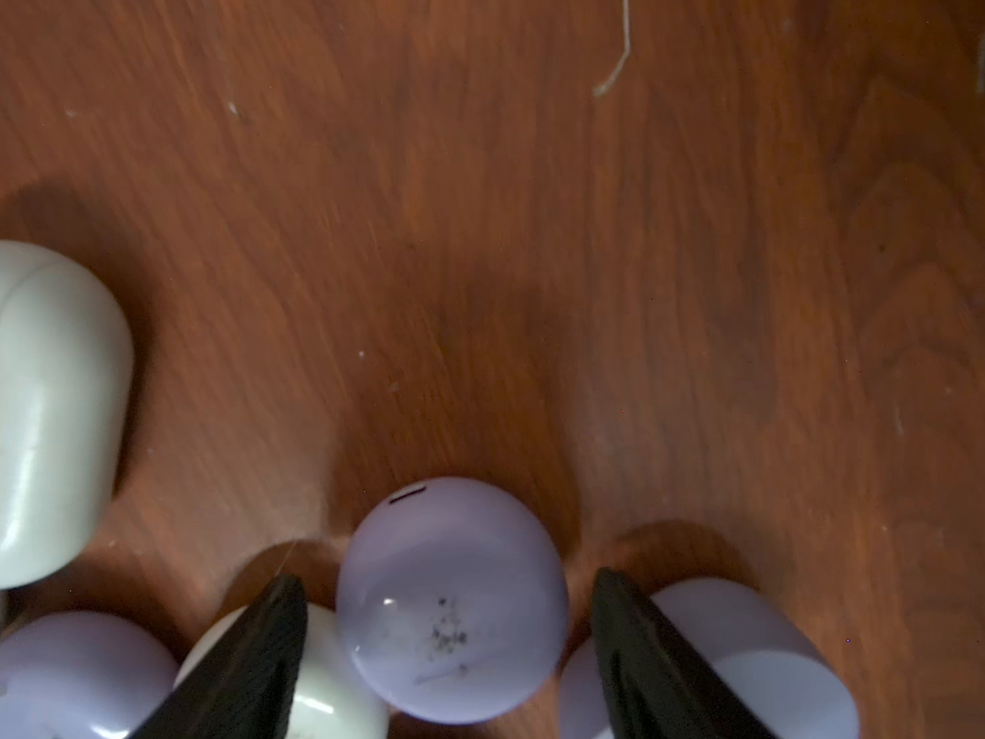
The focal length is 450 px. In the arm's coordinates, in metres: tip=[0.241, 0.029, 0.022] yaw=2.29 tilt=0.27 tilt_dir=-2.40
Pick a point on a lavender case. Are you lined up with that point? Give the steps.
Lavender case: pixel (451, 606)
Where the gripper would land: (457, 604)
Gap right in the image ≈ -0.001 m
Gap up in the image ≈ 0.006 m
Image right, in the arm's axes = (cos(yaw), sin(yaw)) = (cos(2.29), sin(2.29)) = (-0.659, 0.752)
Image up, in the arm's axes = (-sin(yaw), cos(yaw)) = (-0.752, -0.659)
Move = gap right × image right + gap up × image up = -0.001 × (-0.659, 0.752) + 0.006 × (-0.752, -0.659) = (-0.004, -0.005) m
Target = tip + move = (0.241, 0.029) + (-0.004, -0.005) = (0.237, 0.024) m
Length of the move = √((-0.004)² + (-0.005)²) = 0.006 m
Lined up (within 0.02 m)? 0.006 < 0.02, so yes
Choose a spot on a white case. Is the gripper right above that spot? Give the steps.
White case: pixel (318, 704)
Where the gripper would land: (457, 604)
Gap right in the image ≈ -0.028 m
Gap up in the image ≈ -0.018 m
Image right, in the arm's axes = (cos(yaw), sin(yaw)) = (cos(2.29), sin(2.29)) = (-0.659, 0.752)
Image up, in the arm's axes = (-sin(yaw), cos(yaw)) = (-0.752, -0.659)
Move = gap right × image right + gap up × image up = -0.028 × (-0.659, 0.752) + (-0.018) × (-0.752, -0.659) = (0.032, -0.009) m
Target = tip + move = (0.241, 0.029) + (0.032, -0.009) = (0.273, 0.020) m
Length of the move = √(0.032² + (-0.009)²) = 0.033 m
Lined up (within 0.02 m)? 0.033 ≥ 0.02, so no
